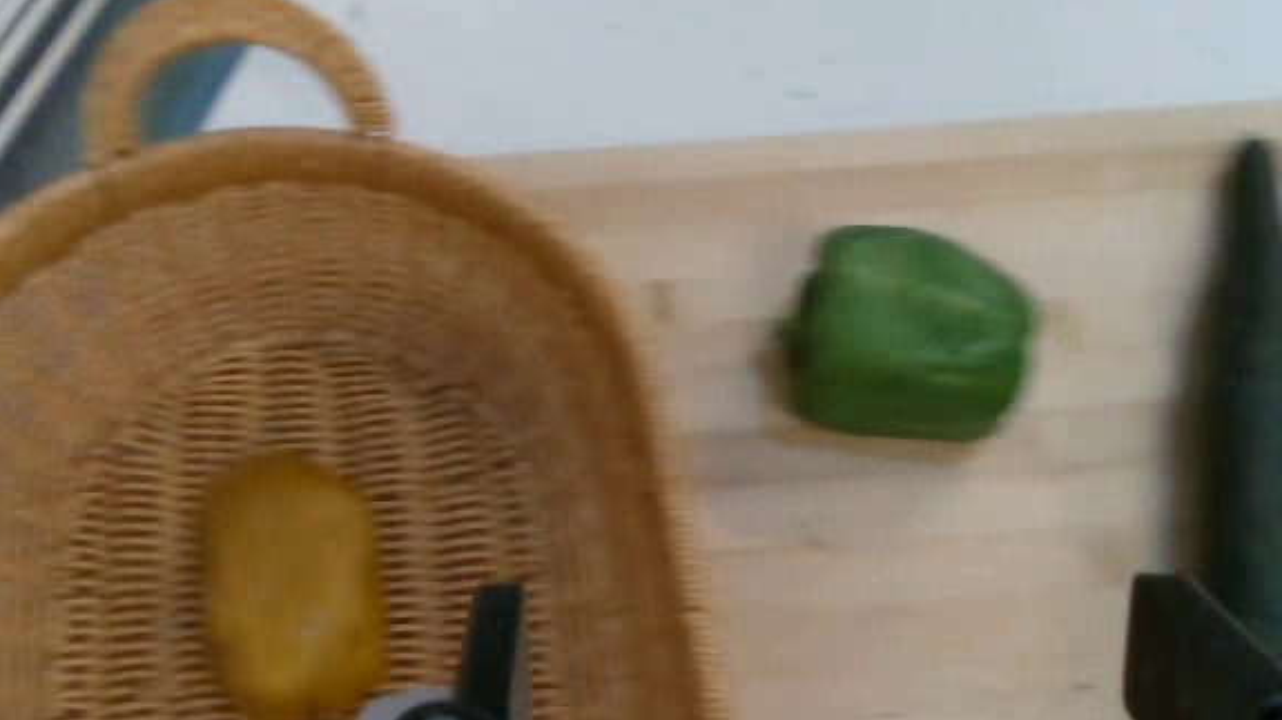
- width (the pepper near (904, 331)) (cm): 8.7
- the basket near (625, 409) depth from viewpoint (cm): 44.6
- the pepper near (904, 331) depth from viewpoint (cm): 45.9
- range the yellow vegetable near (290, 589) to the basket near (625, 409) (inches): 4.8
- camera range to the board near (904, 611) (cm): 47.6
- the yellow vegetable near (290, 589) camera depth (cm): 41.6
